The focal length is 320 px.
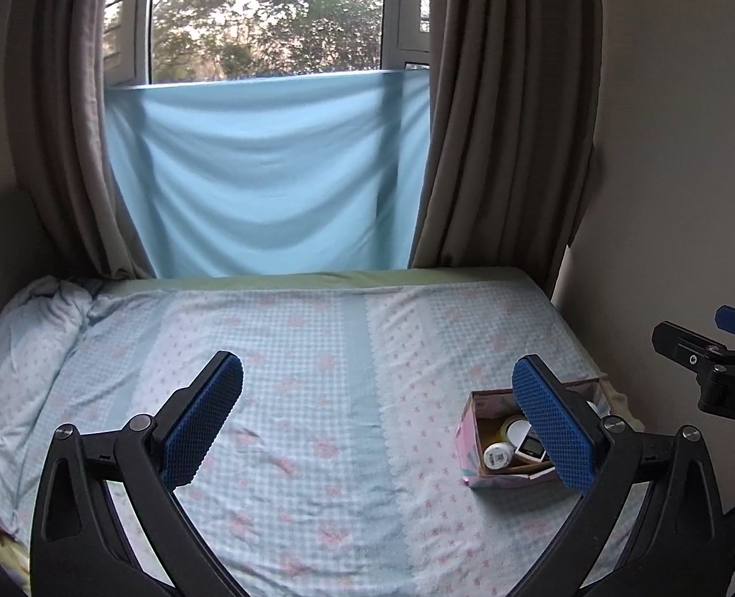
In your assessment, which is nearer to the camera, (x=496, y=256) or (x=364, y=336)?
(x=364, y=336)

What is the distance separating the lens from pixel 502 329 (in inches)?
32.74

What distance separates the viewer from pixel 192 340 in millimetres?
776

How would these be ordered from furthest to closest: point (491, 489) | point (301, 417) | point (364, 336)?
point (364, 336) → point (301, 417) → point (491, 489)

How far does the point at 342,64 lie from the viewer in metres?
0.860

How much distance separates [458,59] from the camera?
26.46 inches

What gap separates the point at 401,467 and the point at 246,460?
30.2 centimetres

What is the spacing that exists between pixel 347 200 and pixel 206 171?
0.534 meters

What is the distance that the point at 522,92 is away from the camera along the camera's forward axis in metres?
0.736

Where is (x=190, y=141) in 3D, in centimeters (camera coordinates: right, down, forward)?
(-62.9, -53.1, 90.6)

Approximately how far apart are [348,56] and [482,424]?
1.134 m

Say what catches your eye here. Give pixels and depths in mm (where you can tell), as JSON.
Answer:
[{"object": "window", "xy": [274, 12]}, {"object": "grey-brown curtains", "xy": [504, 117], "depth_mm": 778}, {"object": "box", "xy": [470, 428], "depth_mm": 540}, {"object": "bed", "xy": [326, 414], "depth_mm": 647}]

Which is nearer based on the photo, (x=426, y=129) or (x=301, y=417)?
(x=301, y=417)

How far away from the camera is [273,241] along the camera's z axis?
1176 mm

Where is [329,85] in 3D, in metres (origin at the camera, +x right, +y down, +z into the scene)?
(-0.131, -0.681, 0.868)

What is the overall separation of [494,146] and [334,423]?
88.1 cm

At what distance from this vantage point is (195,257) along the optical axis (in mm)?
1183

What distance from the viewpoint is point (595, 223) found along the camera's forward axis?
2.781 ft
